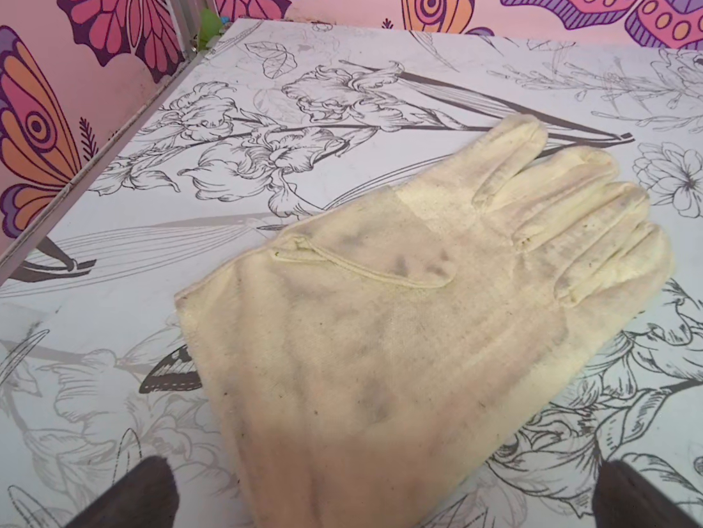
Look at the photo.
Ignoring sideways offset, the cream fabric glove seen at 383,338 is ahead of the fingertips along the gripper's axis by 8.7 cm.
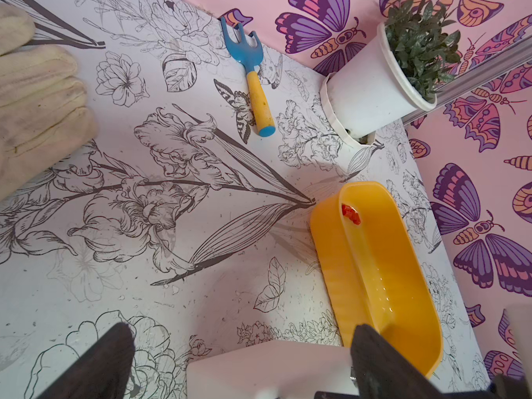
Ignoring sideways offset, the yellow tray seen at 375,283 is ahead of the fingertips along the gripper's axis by 26.4 cm.
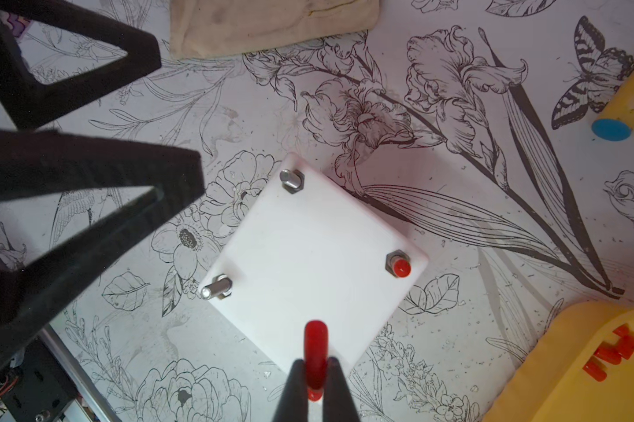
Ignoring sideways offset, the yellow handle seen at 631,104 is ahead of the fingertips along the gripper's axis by 18.3 cm.
